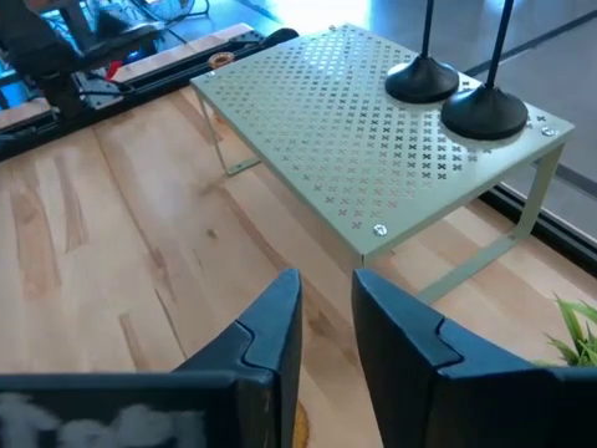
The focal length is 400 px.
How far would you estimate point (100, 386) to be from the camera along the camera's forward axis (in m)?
0.03

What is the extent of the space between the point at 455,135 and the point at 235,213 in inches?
10.72

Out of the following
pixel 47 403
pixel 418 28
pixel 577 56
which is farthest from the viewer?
pixel 418 28

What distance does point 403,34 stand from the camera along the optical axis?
101.31 inches

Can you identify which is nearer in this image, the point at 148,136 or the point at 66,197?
the point at 66,197

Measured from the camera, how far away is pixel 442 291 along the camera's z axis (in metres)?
0.39

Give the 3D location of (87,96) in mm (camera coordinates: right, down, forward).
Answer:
(-366, -221, 693)

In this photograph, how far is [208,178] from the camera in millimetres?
550

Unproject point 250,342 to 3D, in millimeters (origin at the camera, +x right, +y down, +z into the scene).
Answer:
(-8, 20, 66)

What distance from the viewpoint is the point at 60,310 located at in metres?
0.43

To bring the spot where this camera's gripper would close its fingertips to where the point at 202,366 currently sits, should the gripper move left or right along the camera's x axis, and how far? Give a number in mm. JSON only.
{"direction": "left", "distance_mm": 23}

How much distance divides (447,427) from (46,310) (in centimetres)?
48.0

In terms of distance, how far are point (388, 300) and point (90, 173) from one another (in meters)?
0.61

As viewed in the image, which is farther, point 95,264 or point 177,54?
point 177,54

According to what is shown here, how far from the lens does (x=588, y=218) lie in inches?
57.42

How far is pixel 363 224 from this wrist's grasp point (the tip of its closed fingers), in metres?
0.18

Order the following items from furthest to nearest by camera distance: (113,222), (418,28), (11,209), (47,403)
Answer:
(418,28) > (11,209) > (113,222) > (47,403)

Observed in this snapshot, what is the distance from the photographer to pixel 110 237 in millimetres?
496

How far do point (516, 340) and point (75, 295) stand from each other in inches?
17.50

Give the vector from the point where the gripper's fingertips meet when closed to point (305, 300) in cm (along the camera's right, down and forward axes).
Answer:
(-0.2, 5.7, 29.4)

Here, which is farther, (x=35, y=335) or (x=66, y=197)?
(x=66, y=197)

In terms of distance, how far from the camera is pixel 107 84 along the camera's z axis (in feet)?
2.34

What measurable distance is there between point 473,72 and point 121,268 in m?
2.28

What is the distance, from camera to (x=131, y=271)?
1.491ft

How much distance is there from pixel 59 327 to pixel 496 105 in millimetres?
463

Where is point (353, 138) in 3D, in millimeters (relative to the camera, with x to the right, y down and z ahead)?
(47, -72, 344)

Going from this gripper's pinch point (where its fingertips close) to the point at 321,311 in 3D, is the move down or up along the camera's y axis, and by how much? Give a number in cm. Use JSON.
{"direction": "down", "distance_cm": 6.6}
